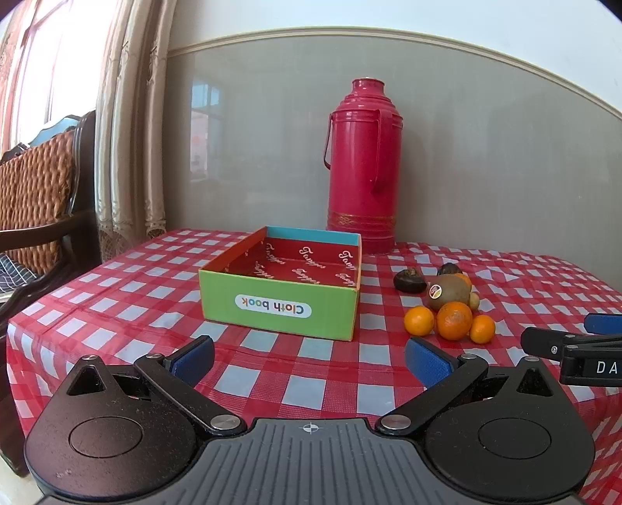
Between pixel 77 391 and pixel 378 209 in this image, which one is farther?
pixel 378 209

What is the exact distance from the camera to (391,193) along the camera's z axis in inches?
20.97

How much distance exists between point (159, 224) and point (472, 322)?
0.74m

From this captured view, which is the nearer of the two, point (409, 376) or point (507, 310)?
point (409, 376)

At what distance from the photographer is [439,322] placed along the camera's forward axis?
10.96 inches

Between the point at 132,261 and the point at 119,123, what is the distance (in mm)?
383

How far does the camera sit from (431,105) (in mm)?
570

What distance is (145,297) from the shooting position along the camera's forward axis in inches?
13.18

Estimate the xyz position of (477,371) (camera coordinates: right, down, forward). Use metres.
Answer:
(0.055, 0.034, 0.080)

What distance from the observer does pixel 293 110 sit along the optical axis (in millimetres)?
625

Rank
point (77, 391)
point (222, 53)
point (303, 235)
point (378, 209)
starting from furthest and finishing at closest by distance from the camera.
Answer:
point (222, 53)
point (378, 209)
point (303, 235)
point (77, 391)

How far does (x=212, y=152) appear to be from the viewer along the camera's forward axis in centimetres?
68.5

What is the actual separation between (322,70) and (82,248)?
79.3cm

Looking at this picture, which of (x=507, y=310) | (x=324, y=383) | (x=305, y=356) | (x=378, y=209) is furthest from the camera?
(x=378, y=209)

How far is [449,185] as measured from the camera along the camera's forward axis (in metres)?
0.62

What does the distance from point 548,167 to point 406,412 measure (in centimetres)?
84.7

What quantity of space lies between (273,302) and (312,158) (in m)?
0.48

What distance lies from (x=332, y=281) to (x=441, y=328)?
0.600 feet

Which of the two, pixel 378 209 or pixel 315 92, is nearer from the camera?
pixel 378 209

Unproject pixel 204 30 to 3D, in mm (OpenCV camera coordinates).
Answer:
(-301, -676, 577)

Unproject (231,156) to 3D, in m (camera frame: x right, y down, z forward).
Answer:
(-0.201, -0.285, 0.682)

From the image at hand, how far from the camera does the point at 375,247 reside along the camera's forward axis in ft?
1.80

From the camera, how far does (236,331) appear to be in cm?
28.6
